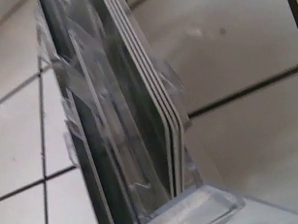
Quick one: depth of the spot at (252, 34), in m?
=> ~0.221 meters.
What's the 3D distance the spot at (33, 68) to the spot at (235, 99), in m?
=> ~0.204 meters.
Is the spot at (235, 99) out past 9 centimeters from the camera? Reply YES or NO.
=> YES.
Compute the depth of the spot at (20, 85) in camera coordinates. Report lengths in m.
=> ~0.352 meters.
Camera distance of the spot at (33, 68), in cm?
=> ~34.7 centimeters.
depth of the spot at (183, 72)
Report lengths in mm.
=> ~240 millimeters.
